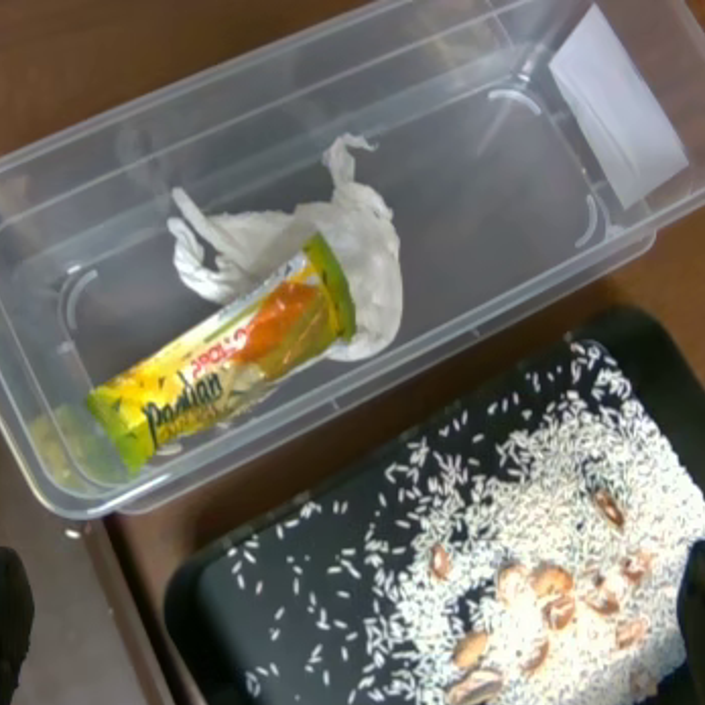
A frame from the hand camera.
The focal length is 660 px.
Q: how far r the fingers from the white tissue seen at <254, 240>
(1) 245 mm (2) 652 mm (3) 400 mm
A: (1) 245 mm
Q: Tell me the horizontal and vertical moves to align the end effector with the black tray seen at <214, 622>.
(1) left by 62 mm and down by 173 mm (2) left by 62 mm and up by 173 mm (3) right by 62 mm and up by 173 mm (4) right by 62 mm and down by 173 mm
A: (1) left by 62 mm and down by 173 mm
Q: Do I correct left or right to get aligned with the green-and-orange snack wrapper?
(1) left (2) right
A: (1) left
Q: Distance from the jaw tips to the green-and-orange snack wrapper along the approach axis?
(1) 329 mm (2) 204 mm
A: (2) 204 mm
